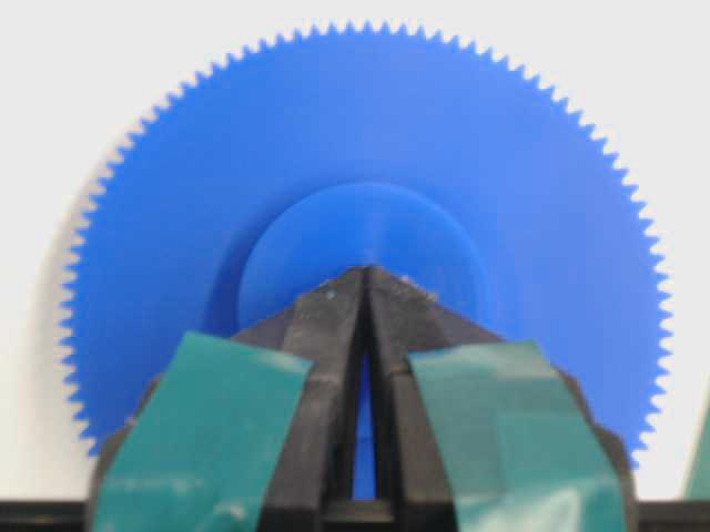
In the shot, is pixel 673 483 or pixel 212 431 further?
pixel 673 483

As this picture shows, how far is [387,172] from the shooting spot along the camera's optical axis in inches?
6.38

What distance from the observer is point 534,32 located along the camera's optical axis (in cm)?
15.9

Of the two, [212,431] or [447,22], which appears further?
[447,22]

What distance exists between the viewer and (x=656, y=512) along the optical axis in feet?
0.23

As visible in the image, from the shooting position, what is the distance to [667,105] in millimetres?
160

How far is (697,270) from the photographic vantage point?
0.16m

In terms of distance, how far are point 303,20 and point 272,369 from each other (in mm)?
97

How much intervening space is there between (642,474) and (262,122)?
0.12 metres

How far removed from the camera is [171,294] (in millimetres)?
161

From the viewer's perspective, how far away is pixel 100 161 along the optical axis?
15.6cm

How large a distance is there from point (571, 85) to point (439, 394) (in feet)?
0.35

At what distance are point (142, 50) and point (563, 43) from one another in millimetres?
94

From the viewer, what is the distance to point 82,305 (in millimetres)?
160

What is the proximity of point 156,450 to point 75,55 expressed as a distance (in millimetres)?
115

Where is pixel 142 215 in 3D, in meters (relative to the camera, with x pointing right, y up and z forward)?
(-0.046, 0.010, 0.160)

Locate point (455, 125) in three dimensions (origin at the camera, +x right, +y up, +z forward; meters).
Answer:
(0.026, 0.031, 0.162)

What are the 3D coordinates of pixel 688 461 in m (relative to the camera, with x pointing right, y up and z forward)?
(0.081, -0.047, 0.165)

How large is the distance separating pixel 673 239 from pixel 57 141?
0.14 metres

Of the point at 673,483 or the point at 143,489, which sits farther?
the point at 673,483

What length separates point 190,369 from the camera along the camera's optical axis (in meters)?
0.08
